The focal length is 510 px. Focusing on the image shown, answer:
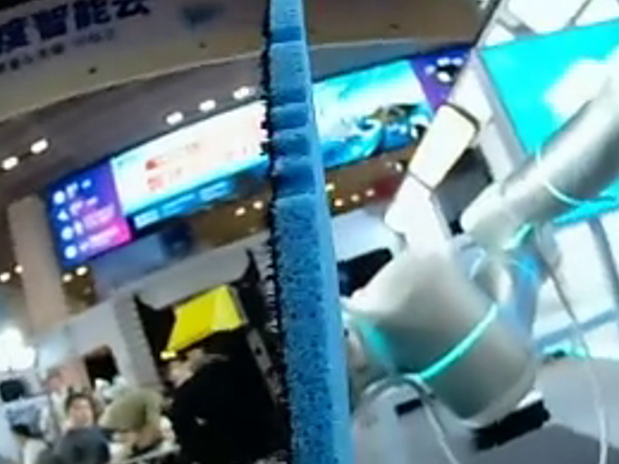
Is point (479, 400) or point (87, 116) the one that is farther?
point (87, 116)

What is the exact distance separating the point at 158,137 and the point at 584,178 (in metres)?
7.074

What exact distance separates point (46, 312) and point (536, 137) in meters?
6.672

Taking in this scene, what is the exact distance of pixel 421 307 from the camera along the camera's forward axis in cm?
42.4

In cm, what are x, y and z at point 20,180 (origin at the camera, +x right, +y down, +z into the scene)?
(-427.8, -95.3, 667.3)

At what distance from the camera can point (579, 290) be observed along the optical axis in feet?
12.323

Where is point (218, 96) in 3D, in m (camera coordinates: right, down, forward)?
(-1.270, -1.931, 6.904)

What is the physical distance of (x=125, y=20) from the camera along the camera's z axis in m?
5.654

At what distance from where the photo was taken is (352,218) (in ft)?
22.017

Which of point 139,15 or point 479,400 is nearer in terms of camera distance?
point 479,400

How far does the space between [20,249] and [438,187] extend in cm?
583.4

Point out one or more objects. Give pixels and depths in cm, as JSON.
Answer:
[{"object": "insole", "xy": [309, 422], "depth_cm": 5.9}]

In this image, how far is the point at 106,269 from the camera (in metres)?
6.694

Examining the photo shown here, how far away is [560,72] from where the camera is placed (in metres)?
1.520

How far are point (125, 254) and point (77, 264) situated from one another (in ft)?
2.448

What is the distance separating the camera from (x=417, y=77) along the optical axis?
262.16 inches

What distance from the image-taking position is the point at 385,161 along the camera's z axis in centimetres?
678.7

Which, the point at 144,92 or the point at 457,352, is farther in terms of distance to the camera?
the point at 144,92
